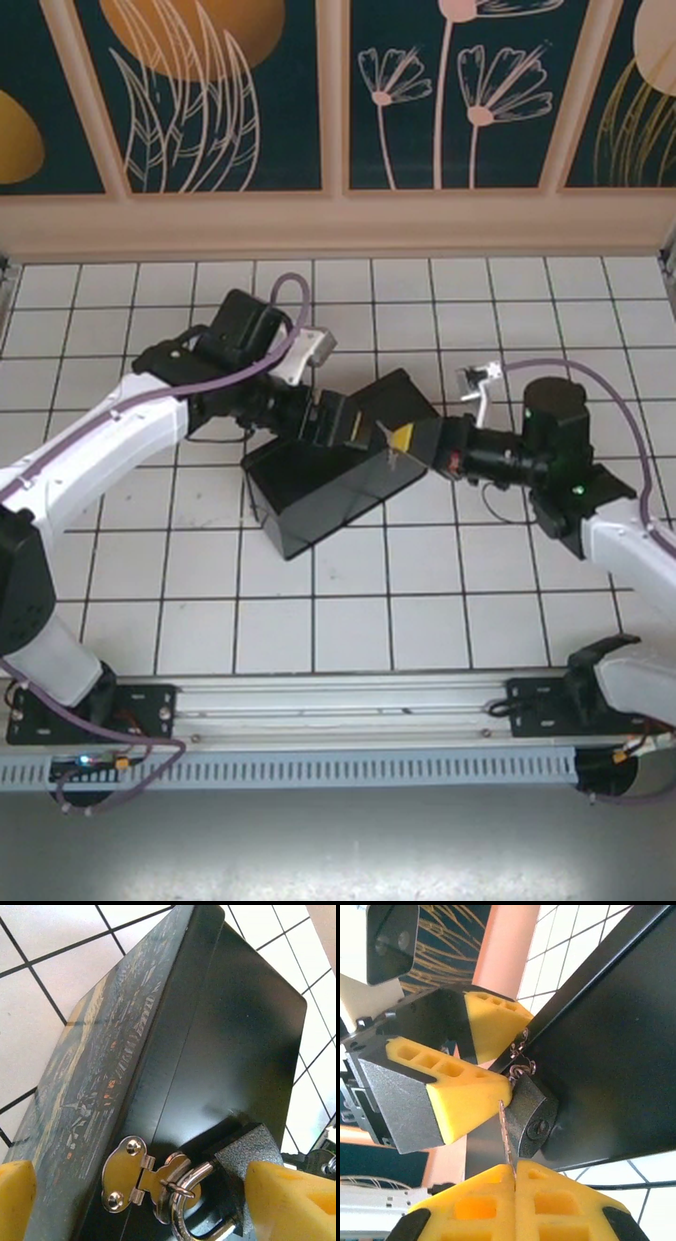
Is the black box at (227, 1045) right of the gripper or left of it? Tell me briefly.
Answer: Confirmed: right.
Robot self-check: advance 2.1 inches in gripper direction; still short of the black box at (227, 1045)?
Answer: no
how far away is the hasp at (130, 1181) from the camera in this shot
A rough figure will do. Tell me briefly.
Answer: Somewhere near 3 inches.
